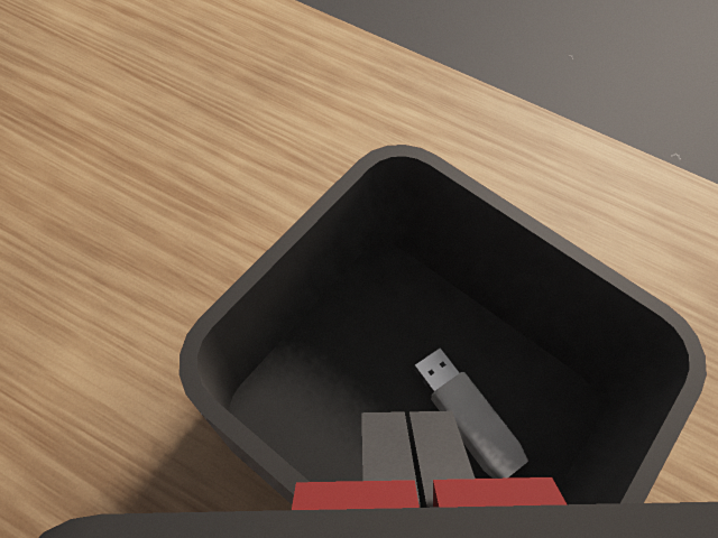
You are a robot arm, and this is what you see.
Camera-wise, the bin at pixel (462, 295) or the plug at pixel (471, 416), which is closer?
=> It looks like the plug is nearer.
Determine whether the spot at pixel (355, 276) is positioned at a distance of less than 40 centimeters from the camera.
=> Yes.
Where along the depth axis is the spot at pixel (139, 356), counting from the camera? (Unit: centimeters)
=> It's 21.9 centimeters away.
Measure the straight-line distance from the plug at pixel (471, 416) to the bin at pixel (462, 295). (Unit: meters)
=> About 0.052 meters.
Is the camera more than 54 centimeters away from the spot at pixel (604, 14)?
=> No.
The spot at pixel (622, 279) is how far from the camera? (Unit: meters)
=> Around 0.174 meters.
